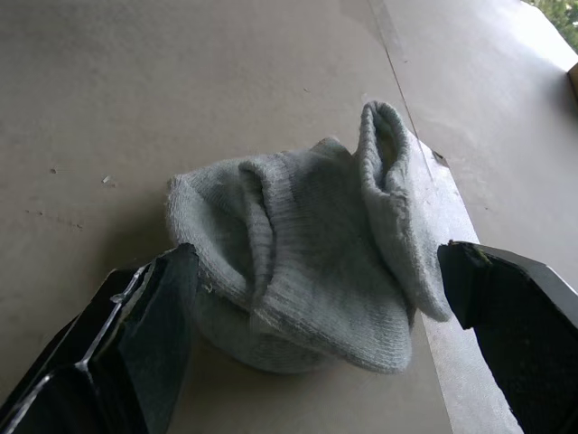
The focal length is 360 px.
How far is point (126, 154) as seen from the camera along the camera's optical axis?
147mm

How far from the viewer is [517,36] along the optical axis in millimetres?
485

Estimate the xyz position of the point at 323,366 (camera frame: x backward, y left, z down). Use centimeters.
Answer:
(-13.2, -1.3, 5.6)

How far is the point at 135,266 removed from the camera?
78mm

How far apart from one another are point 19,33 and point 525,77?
47.8 centimetres

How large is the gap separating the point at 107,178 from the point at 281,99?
0.112m

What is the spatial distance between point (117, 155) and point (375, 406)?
0.144 meters

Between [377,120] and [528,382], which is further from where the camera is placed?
[377,120]

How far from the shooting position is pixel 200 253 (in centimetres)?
10.9

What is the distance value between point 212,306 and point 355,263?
0.159 ft

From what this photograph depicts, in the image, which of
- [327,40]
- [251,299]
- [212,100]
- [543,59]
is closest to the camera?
[251,299]

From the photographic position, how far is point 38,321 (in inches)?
4.08

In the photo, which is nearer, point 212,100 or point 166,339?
point 166,339

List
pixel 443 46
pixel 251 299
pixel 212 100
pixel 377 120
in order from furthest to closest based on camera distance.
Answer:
pixel 443 46
pixel 212 100
pixel 377 120
pixel 251 299

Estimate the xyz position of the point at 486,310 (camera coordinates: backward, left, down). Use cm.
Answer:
(-8.4, -4.7, 2.3)

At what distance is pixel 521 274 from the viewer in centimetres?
7.2

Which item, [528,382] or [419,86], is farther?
[419,86]

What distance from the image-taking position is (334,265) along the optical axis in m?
0.115

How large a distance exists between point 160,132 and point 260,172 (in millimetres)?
64

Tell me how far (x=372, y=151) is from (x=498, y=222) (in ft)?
0.527

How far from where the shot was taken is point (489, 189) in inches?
10.02

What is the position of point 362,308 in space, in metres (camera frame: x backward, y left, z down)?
(-0.109, -0.022, 0.028)

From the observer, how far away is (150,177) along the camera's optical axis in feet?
0.478
